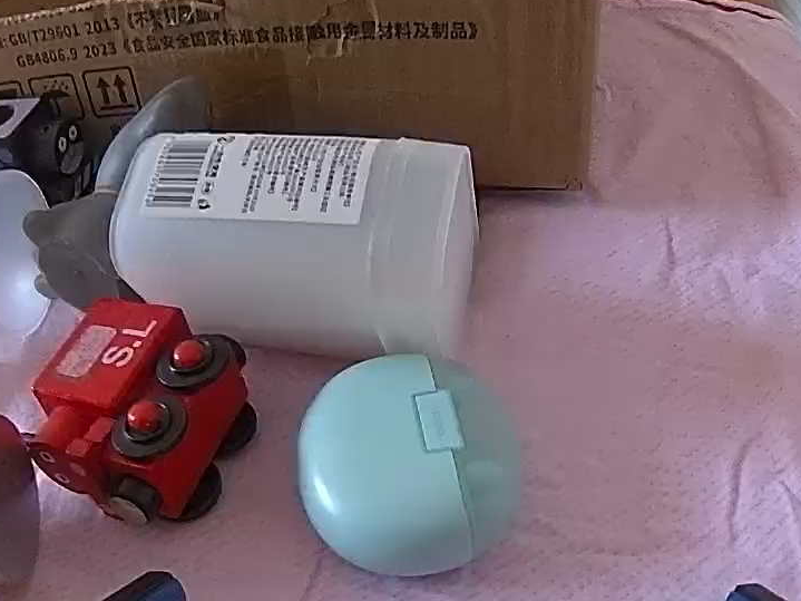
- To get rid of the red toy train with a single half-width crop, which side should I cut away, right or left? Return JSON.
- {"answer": "left"}
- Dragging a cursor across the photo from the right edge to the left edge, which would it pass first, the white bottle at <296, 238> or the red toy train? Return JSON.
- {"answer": "the white bottle"}
